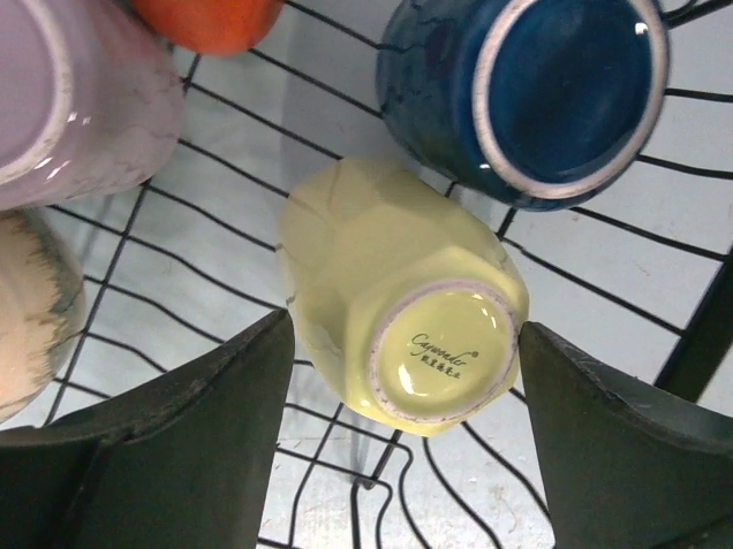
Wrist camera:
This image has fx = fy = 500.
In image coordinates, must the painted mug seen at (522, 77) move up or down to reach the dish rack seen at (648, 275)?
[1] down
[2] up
[1]
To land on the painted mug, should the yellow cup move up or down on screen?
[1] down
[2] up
[2]
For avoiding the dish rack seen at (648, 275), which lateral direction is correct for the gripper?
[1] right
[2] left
[2]
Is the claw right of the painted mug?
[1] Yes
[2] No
[2]
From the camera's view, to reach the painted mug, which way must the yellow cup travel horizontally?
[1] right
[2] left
[1]
